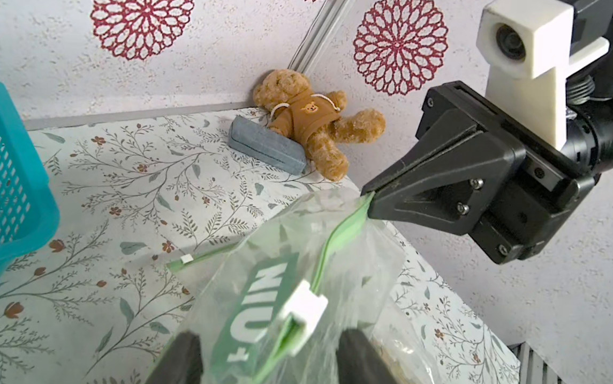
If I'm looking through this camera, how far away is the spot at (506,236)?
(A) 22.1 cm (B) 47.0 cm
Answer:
A
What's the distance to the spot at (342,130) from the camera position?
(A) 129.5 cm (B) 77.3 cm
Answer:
B
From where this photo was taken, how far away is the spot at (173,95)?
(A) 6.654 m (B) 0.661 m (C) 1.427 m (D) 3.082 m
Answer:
B
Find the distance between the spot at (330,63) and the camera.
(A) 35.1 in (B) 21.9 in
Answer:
A
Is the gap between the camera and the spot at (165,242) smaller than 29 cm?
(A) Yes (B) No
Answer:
B
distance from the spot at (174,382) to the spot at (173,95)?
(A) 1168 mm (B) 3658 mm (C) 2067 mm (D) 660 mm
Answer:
D
